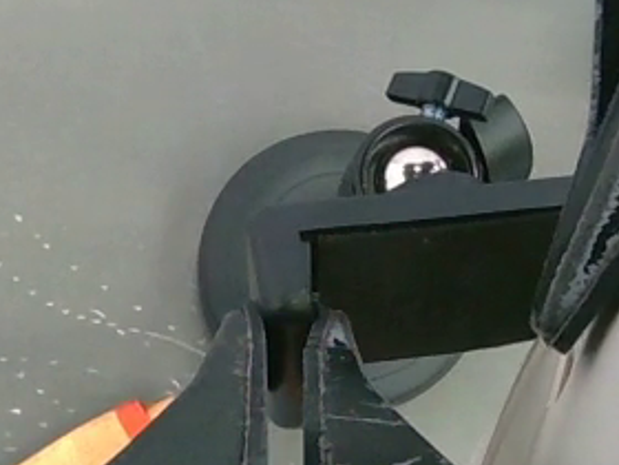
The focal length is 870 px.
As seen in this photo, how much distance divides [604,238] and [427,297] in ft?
0.20

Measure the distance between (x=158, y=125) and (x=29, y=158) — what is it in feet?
0.18

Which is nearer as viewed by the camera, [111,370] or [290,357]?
[290,357]

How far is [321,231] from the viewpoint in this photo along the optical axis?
0.14m

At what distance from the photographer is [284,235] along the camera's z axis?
0.471ft

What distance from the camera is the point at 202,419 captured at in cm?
9.6

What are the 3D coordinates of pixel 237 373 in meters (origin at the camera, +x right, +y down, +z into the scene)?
(-0.009, 0.018, 0.112)

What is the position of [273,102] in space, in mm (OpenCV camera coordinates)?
(-16, -56, 375)

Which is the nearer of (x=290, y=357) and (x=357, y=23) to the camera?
(x=290, y=357)

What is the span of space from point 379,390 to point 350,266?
195mm

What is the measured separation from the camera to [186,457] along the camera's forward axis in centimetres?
8.5

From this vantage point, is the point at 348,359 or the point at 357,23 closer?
the point at 348,359

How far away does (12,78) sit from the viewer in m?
0.37

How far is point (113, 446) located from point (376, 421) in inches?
9.03

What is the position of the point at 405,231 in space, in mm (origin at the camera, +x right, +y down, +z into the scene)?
(16, 0, 145)

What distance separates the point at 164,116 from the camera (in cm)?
36.9

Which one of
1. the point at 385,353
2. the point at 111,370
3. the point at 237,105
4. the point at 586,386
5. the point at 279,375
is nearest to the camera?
the point at 586,386

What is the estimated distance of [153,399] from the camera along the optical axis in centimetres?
33.0

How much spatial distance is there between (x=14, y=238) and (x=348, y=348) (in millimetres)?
255

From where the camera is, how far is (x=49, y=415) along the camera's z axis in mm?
325

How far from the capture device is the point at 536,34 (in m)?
0.40

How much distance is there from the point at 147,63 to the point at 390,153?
8.84 inches

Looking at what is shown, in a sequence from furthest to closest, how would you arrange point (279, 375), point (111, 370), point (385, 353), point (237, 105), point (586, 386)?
point (237, 105) > point (111, 370) > point (385, 353) > point (279, 375) > point (586, 386)
